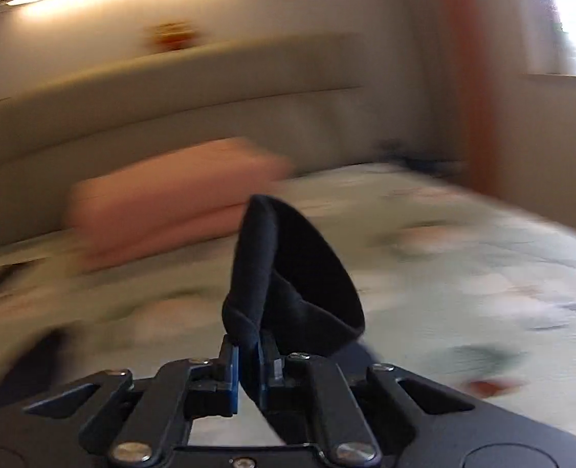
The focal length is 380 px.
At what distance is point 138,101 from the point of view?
1337 mm

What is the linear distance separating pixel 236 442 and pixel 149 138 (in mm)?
1258

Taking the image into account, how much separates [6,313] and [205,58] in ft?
3.892

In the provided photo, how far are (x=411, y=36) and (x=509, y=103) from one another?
672 millimetres

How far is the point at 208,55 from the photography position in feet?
4.591

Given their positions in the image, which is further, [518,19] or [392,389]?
[518,19]

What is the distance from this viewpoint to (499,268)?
0.625 metres

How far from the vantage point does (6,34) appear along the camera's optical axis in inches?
46.67

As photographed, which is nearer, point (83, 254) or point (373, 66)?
point (83, 254)

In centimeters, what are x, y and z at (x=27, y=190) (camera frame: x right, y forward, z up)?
(-101.4, 123.4, 18.6)

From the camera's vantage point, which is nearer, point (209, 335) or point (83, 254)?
point (209, 335)

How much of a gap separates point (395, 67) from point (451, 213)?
4.025 feet

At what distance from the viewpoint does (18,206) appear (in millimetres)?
1229

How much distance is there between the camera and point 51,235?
4.110ft

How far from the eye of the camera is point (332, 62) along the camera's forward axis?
5.176ft

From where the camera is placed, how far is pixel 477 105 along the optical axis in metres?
1.538

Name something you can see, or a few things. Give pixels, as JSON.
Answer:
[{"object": "dark navy cuff", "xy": [287, 271]}]

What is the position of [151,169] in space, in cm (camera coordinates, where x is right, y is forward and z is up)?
(-40.7, 108.5, 19.8)
